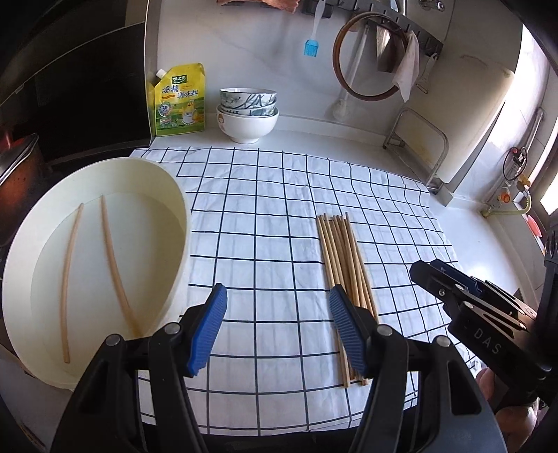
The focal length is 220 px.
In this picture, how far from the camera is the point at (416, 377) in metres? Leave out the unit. 0.179
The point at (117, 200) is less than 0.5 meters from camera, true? yes
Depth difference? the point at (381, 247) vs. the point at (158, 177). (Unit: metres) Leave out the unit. 0.081
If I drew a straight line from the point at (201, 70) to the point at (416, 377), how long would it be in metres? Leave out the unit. 0.670
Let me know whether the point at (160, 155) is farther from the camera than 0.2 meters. yes
